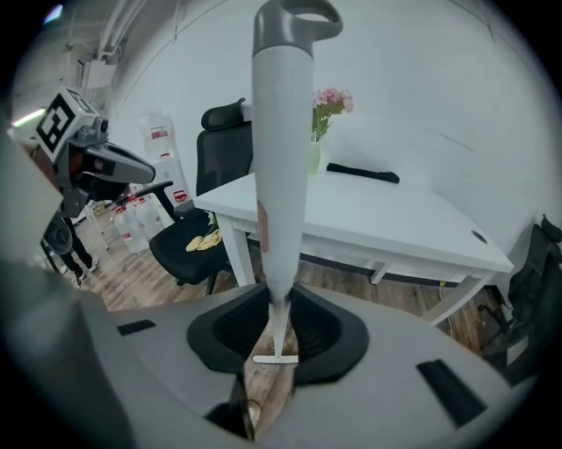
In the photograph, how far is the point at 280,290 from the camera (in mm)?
97

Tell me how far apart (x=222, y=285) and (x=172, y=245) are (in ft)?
1.558

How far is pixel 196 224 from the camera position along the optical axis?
77.4 cm

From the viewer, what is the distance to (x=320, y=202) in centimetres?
27.6

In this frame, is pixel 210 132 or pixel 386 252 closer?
pixel 386 252

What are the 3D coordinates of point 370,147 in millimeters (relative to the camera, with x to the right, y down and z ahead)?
(439, -378, 544)

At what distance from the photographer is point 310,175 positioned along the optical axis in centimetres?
49.1

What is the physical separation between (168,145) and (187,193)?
1.731ft

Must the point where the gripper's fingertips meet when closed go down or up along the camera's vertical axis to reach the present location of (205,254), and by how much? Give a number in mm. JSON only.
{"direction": "down", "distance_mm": 93}

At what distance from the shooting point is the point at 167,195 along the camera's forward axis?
3.338ft

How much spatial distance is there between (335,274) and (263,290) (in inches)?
41.44

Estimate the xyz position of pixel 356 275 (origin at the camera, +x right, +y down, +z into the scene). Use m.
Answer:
(0.604, 0.433, 0.957)

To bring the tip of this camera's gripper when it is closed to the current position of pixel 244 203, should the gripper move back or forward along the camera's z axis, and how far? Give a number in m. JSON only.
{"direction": "forward", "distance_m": 0.165}

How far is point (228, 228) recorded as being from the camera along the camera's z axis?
0.326 metres

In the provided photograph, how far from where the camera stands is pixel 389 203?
0.932 feet

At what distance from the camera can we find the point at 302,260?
110.9 centimetres

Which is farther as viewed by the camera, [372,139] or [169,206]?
[169,206]

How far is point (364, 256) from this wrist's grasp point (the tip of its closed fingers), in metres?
0.199

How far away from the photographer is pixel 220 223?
0.327 m

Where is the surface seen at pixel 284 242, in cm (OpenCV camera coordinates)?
(0.1, 1.2, 7.9)

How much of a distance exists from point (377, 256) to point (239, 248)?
338mm

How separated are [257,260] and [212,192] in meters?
0.867

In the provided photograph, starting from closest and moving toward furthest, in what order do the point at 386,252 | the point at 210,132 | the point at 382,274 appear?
the point at 386,252
the point at 210,132
the point at 382,274

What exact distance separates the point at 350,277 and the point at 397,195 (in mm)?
815

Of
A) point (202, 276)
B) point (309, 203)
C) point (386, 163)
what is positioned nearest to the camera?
point (309, 203)

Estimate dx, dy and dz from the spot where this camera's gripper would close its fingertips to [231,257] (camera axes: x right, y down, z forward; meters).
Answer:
(-0.155, 0.056, 0.290)

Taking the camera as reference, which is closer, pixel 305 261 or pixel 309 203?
pixel 309 203
